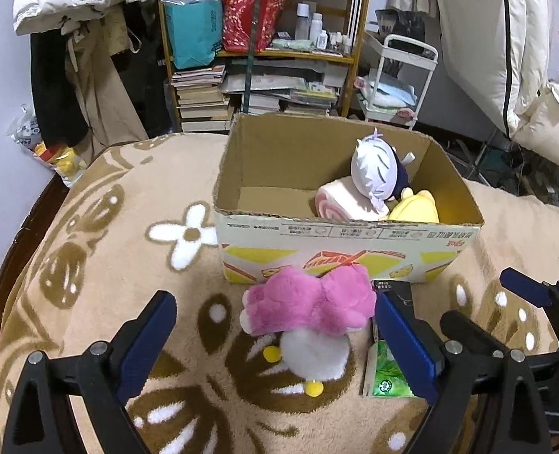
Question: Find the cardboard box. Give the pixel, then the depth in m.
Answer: 347,237, 0.191 m

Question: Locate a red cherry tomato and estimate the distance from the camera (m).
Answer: This image doesn't seem to have a red cherry tomato in it.

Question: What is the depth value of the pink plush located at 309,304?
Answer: About 0.197 m

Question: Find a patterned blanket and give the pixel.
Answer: 91,275

